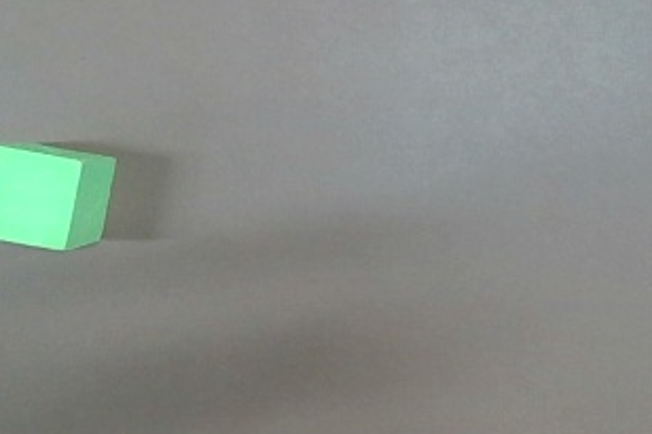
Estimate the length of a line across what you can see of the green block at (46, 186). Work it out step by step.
Physical span ≈ 6.2 cm
Edges: (37, 247), (53, 148)
Span in pixels = √((53 − 37)² + (247 − 148)²) = 100 px
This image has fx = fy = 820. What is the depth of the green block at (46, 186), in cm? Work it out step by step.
Distance = focal length × physical span ÷ span in pixels = 820 × 6.2 ÷ 100 = 50.8 cm
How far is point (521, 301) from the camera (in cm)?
56.5
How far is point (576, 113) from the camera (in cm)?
55.4
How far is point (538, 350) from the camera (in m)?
0.567
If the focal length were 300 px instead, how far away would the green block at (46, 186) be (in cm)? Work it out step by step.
Distance = focal length × physical span ÷ span in pixels = 300 × 6.2 ÷ 100 = 18.6 cm
